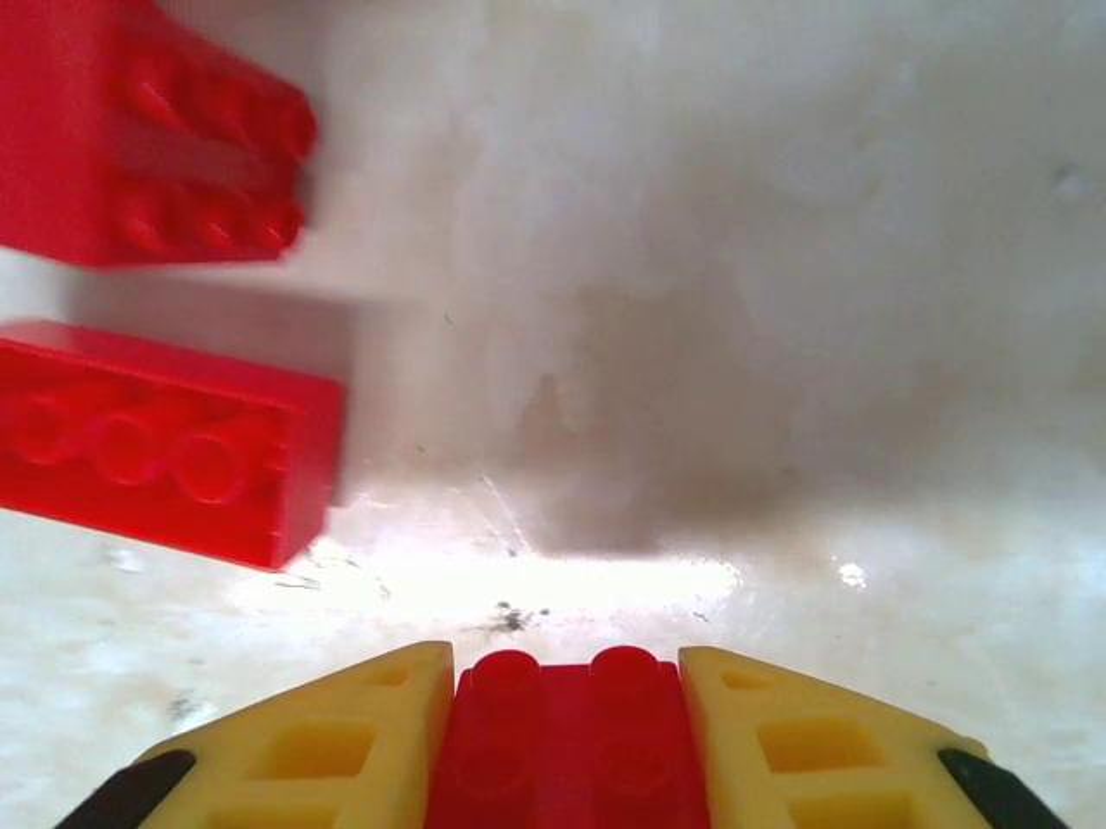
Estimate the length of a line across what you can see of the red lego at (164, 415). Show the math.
Physical span ≈ 3.5 cm
Edges: (138, 538), (179, 347)
Span in the image = √((179 − 138)² + (538 − 347)²) = 195 px
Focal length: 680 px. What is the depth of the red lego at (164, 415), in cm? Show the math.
Depth = focal length × physical span / span in the image = 680 × 3.5 / 195 = 12.2 cm
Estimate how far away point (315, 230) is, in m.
0.126
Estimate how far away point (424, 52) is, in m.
0.117
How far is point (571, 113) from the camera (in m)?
0.116
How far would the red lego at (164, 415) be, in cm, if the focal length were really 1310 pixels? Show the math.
Depth = focal length × physical span / span in the image = 1310 × 3.5 / 195 = 23.5 cm
